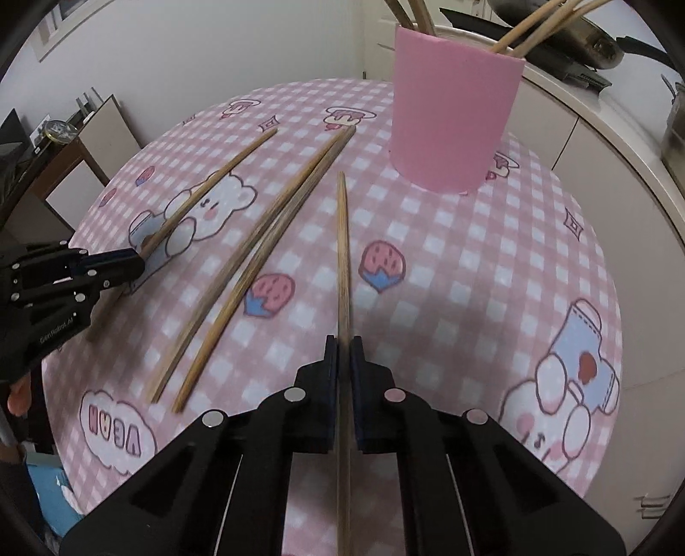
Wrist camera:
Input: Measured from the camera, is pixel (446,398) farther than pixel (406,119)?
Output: Nope.
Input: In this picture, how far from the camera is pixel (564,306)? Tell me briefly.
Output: Its depth is about 12.6 cm.
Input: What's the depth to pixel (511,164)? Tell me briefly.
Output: 18.7 cm, roughly.
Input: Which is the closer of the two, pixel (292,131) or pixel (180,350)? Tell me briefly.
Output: Pixel (180,350) is the nearer one.
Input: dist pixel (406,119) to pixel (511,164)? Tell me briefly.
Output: roughly 12.2 cm
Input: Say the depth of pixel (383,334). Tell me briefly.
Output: About 13.0 cm.
